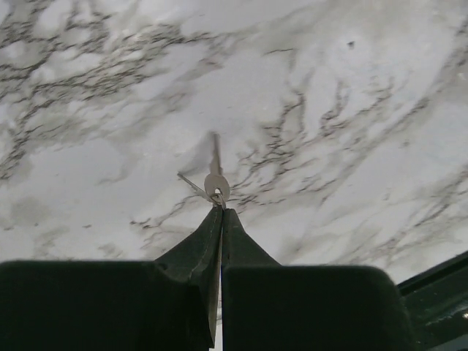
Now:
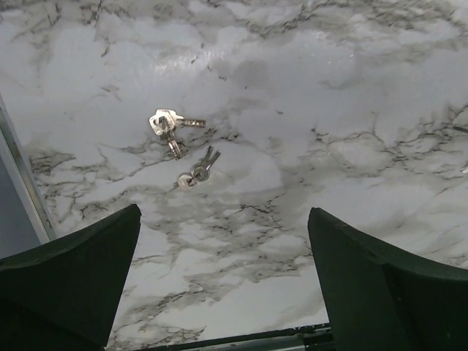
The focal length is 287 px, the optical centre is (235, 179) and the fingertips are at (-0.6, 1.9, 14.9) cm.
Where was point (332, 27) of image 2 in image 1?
[58, 131]
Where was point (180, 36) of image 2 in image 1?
out of view
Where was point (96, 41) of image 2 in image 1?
out of view
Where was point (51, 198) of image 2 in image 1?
out of view
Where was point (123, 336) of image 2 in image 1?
out of view
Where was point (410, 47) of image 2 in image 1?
[162, 97]
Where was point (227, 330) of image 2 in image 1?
out of view
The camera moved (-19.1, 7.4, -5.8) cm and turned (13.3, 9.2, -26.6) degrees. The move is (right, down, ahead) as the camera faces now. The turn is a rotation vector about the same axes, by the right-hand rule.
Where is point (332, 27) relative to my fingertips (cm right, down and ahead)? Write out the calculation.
Match in image 1: (58, 131)
Lens distortion: small
Corrected for the turn = (58, 131) rotated by (-13.3, -9.2, 26.6) degrees = (28, 105)
Disparity in x = 28 - 332 = -304 px
Pixels from centre = 28 - 235 = -207 px
Depth = (focal length * move right - pixels from centre * move ahead) / disparity = (287 * (-19.1) - (-207) * (-5.8)) / (-304) = (-5481.7 - 1200.6) / (-304) = -6682.3 / (-304) = 22.0 cm
Right of the camera ~ 7.5 cm
Down from the camera ~ -11.8 cm
From the fingertips = (right, down, depth) - fingertips = (7.5, -11.8, 22.0) - (-0.6, 1.9, 14.9) = (8.1, -13.7, 7.1) cm
If I closed now, would that point be between the fingertips? no
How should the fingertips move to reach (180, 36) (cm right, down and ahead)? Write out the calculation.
Match in image 1: out of view, so can't triangulate
Depth by eye ~ 21.6 cm
Right of the camera = (x - centre x) * depth / focal length = (180 - 235) * 21.6 / 287 = -4.1 cm
Down from the camera = (y - centre y) * depth / focal length = (36 - 179) * 21.6 / 287 = -10.8 cm
From the fingertips = (right, down, depth) - fingertips = (-4.1, -10.8, 21.6) - (-0.6, 1.9, 14.9) = (-3.5, -12.7, 6.7) cm
If I closed now, would that point be between the fingertips? no
